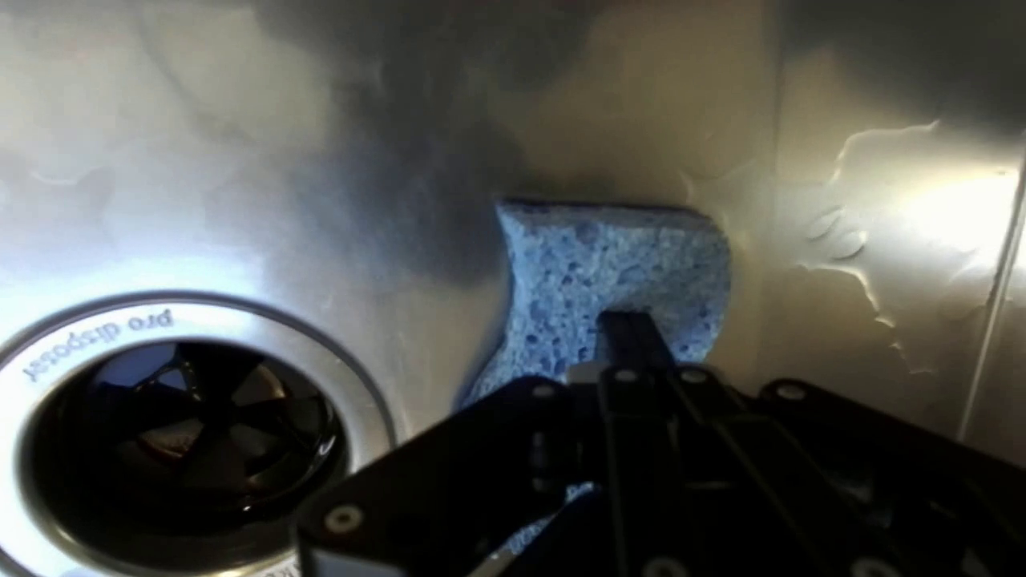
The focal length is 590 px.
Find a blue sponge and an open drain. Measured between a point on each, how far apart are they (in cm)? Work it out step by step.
Blue sponge: pixel (576, 281), depth ≈ 16.5 cm
Open drain: pixel (365, 393), depth ≈ 17.9 cm
Gap in the image plane ≈ 7.1 cm
Depth gap = 17.9 − 16.5 = 1.4 cm
Total distance = √(gap in the image plane² + depth gap²) = √(7.1² + 1.4²) = 7.2 cm
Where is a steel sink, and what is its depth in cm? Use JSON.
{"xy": [560, 104], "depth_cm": 15.5}
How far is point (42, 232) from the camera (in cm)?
14.0
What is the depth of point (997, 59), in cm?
17.8
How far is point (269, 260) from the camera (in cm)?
15.5
